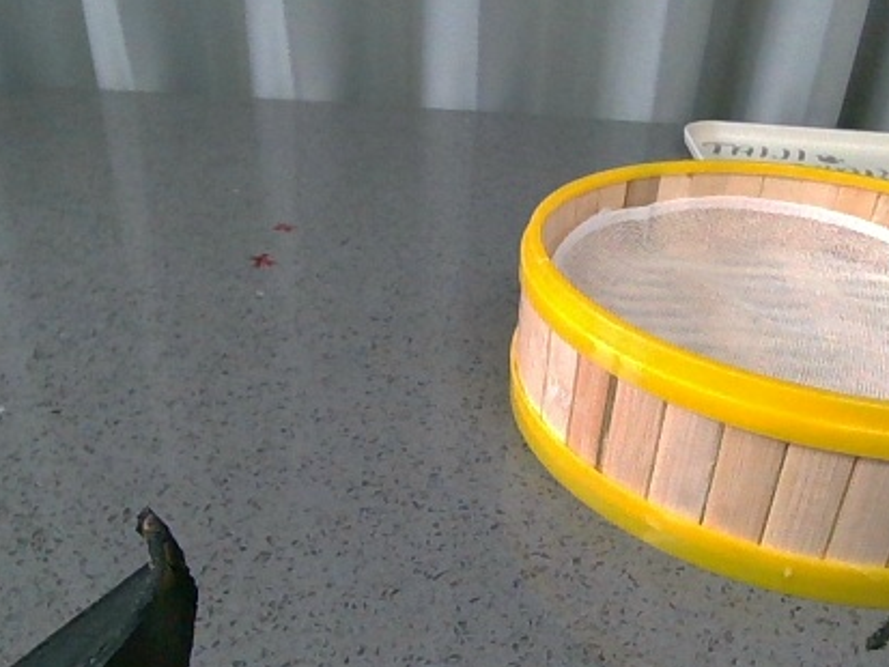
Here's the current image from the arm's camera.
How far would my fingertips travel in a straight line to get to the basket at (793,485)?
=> 15.3 cm.
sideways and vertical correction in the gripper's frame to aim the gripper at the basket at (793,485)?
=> Right 8.0 cm, then down 6.7 cm.
